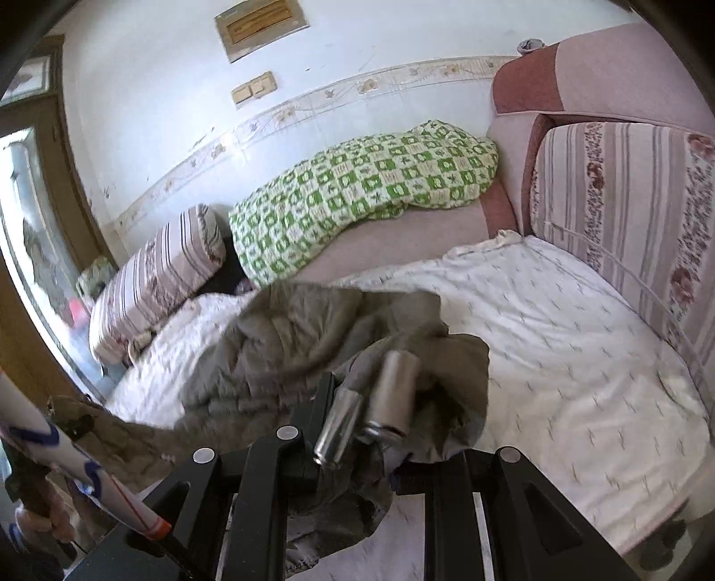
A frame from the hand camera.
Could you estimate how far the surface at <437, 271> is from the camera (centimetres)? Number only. 62.9
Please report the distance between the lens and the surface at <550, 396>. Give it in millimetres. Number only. 274
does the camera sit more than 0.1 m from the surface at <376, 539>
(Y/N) Y
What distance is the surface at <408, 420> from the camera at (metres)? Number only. 0.068
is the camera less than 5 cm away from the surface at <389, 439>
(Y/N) N
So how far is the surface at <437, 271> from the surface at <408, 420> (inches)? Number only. 23.7
